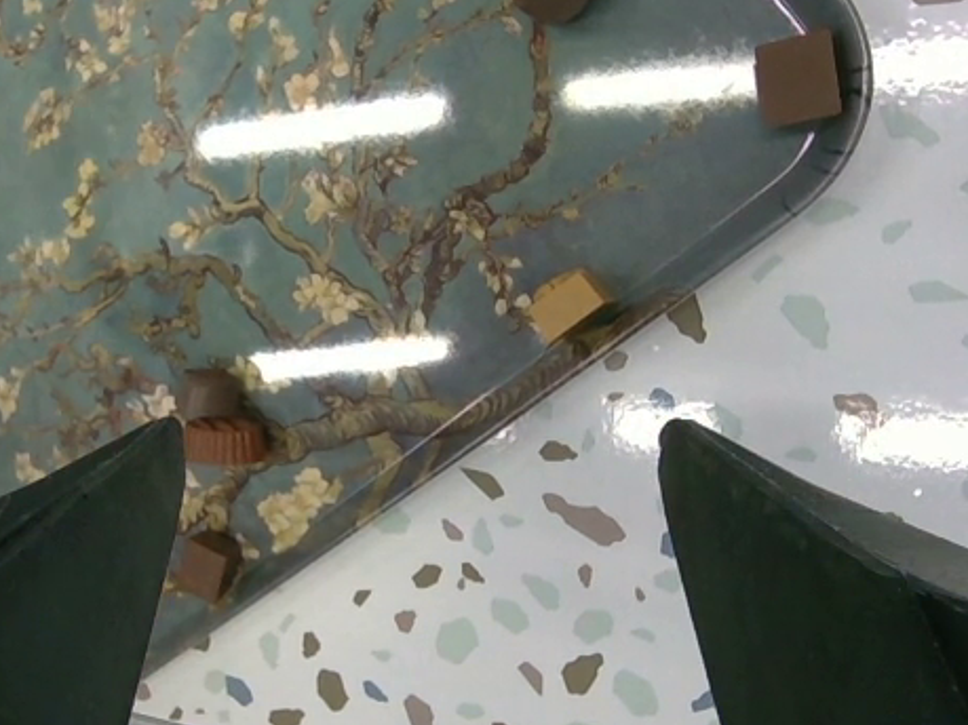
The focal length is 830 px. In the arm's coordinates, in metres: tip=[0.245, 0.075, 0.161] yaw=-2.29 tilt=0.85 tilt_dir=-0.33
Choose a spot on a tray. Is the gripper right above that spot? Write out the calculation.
Tray: pixel (203, 100)
Where the gripper would land: (585, 354)
Gap right in the picture ≈ -0.154 m
Gap up in the picture ≈ 0.091 m
Picture right, in the arm's axes = (cos(yaw), sin(yaw)) = (cos(-2.29), sin(-2.29)) = (-0.659, -0.752)
Picture up, in the arm's axes = (-sin(yaw), cos(yaw)) = (0.752, -0.659)
Move = gap right × picture right + gap up × picture up = -0.154 × (-0.659, -0.752) + 0.091 × (0.752, -0.659) = (0.170, 0.056) m
Goal = tip + move = (0.245, 0.075) + (0.170, 0.056) = (0.415, 0.131) m
Distance to move = √(0.170² + 0.056²) = 0.179 m
Lined up (within 0.02 m)? 0.179 ≥ 0.02, so no
